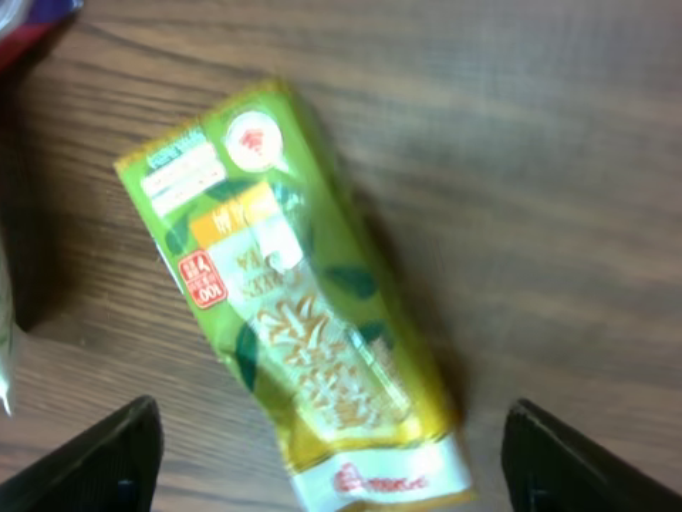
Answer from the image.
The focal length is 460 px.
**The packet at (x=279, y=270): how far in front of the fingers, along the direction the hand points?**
37 millimetres

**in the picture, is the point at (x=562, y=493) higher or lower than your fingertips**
lower

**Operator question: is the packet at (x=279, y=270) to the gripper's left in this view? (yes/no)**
yes

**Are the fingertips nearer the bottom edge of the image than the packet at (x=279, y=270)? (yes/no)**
yes

